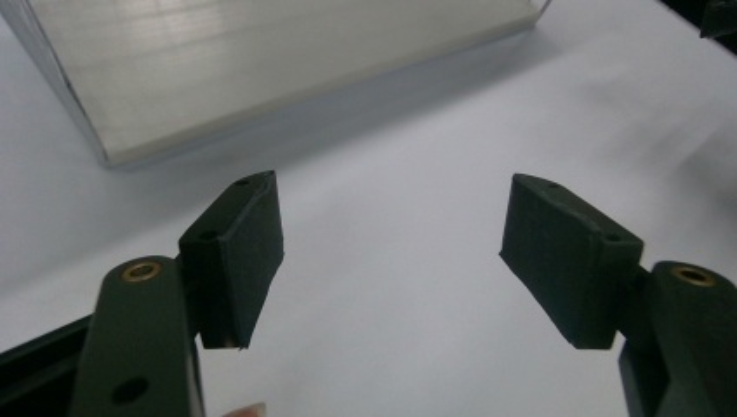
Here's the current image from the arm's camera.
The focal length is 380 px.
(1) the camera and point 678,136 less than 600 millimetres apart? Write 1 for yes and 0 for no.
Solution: 1
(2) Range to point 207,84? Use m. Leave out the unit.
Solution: 0.233
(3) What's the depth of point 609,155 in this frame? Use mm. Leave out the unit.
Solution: 307
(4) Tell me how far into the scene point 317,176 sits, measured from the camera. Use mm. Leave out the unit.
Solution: 236
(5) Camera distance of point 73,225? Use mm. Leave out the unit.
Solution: 190
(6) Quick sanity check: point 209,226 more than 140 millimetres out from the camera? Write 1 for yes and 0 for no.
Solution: 0
